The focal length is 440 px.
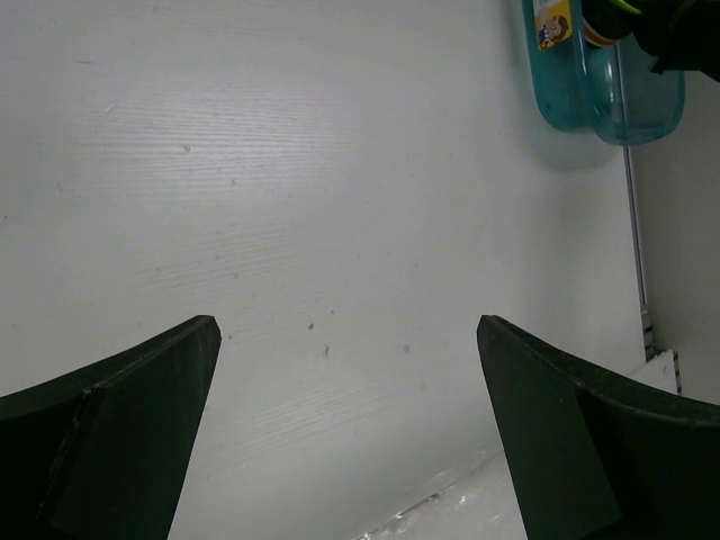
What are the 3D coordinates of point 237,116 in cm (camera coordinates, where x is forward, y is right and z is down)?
(34.7, -9.9, -12.7)

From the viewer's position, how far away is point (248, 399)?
13.74 inches

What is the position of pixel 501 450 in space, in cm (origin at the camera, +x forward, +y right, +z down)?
(50.8, 16.0, 20.2)

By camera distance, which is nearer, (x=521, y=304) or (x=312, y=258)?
(x=312, y=258)

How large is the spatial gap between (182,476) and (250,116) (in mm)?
297

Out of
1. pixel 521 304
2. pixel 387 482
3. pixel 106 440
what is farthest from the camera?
pixel 521 304

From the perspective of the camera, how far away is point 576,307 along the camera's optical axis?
59.1 cm

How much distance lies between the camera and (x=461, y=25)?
481 mm

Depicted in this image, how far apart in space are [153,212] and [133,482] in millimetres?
255

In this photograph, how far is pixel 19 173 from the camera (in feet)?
0.887

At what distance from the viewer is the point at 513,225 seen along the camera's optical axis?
1.715 ft

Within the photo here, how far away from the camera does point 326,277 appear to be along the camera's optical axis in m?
0.388

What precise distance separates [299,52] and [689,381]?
77.8 centimetres

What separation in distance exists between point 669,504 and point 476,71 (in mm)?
511

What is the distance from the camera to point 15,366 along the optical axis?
271mm

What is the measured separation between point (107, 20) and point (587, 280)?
604 millimetres

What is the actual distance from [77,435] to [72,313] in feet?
0.823

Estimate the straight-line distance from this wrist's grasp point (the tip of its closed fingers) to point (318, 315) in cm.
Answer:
23.7

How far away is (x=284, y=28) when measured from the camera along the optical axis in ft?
1.210

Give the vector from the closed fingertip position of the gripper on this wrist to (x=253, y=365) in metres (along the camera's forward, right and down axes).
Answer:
(0.203, -0.082, 0.055)

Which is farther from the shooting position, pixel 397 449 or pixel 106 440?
pixel 397 449

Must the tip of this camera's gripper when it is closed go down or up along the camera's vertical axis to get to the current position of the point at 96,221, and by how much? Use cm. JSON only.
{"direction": "up", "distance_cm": 5.3}

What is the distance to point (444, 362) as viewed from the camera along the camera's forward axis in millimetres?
462

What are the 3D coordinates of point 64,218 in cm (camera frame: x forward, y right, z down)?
(28.3, -19.4, -3.7)

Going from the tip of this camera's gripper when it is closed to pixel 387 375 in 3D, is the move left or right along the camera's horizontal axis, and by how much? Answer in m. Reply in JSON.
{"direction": "right", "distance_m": 0.029}

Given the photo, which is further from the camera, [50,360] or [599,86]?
[599,86]

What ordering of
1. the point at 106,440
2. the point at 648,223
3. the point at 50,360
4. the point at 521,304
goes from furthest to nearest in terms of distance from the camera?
the point at 648,223 → the point at 521,304 → the point at 50,360 → the point at 106,440
